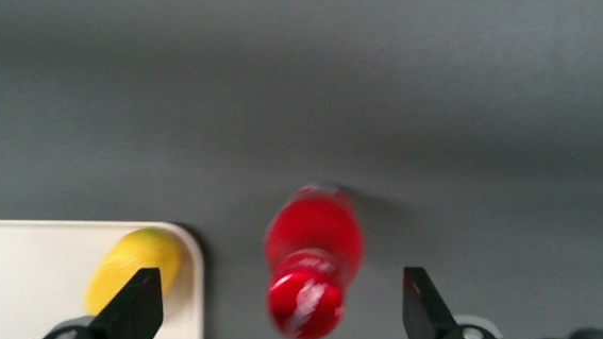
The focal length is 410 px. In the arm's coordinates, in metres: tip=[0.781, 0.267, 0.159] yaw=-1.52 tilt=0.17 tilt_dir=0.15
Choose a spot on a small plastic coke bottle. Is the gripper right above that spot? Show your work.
Small plastic coke bottle: pixel (314, 237)
Spot straight below the gripper: (277, 275)
Offset right in the picture ≈ 0.013 m
Offset up in the picture ≈ 0.007 m
Picture right, in the arm's axes = (cos(yaw), sin(yaw)) = (cos(-1.52), sin(-1.52)) = (0.051, -0.999)
Picture up, in the arm's axes = (-sin(yaw), cos(yaw)) = (0.999, 0.051)
Move = offset right × picture right + offset up × picture up = 0.013 × (0.051, -0.999) + 0.007 × (0.999, 0.051) = (0.008, -0.013) m
Target = tip + move = (0.781, 0.267) + (0.008, -0.013) = (0.789, 0.254) m
Length of the move = √(0.008² + (-0.013)²) = 0.015 m
Lined up (within 0.02 m)? 0.015 < 0.02, so yes
